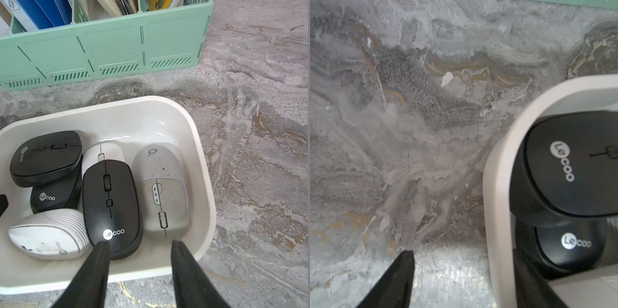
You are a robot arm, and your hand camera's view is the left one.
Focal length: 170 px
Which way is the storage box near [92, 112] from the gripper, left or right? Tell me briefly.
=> Left.
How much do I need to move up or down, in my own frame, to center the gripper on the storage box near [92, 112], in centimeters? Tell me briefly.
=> Just 3.5 cm up.
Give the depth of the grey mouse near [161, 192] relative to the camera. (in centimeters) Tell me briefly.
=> Somewhere near 19.3 cm.
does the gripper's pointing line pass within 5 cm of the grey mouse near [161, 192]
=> Yes
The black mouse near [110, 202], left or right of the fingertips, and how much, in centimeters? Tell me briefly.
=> Something like 3.8 cm left.
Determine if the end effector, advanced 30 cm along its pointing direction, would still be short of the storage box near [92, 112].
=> No
